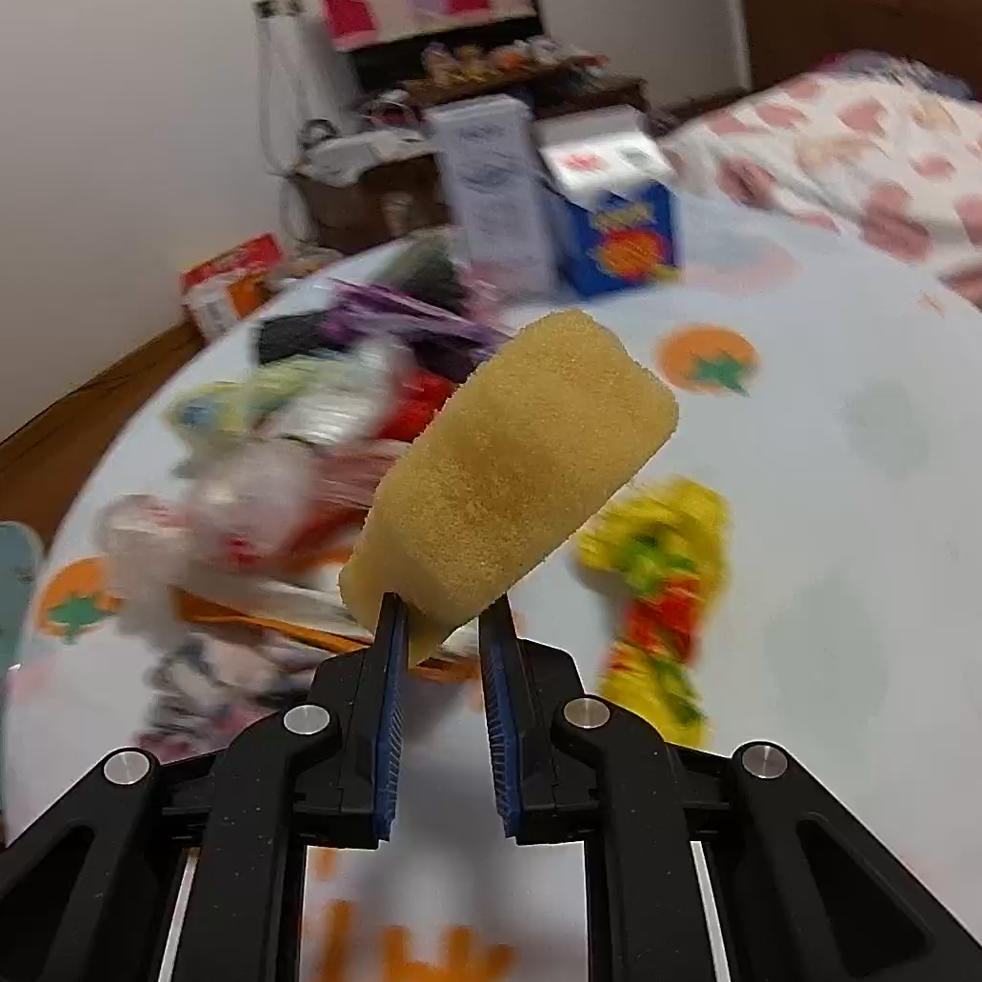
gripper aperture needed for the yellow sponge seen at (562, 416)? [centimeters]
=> Something like 3 centimeters.
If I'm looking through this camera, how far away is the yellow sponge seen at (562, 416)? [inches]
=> 4 inches, roughly.
